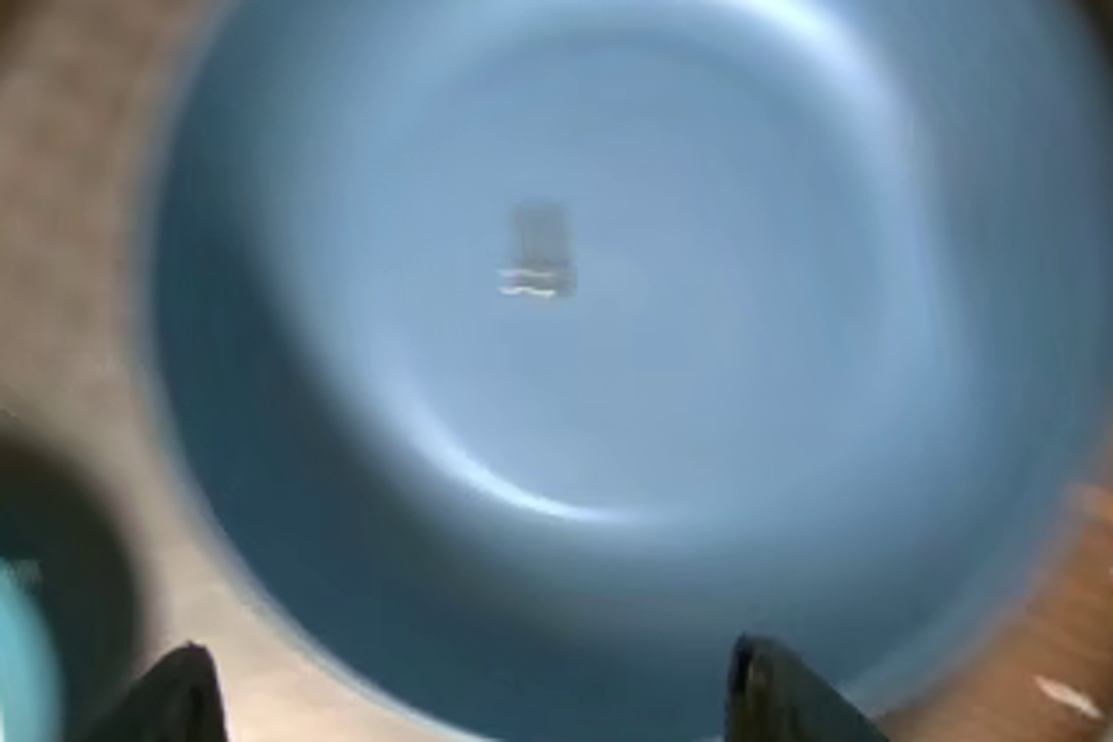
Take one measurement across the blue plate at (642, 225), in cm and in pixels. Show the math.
Physical size ≈ 19.8 cm
Edge pixels: (201, 46), (1075, 483)
Apparent size = sqrt((1075 - 201)^2 + (483 - 46)^2) = 977 px
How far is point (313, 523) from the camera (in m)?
0.26
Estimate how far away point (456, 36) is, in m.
0.28
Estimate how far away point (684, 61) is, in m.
0.27
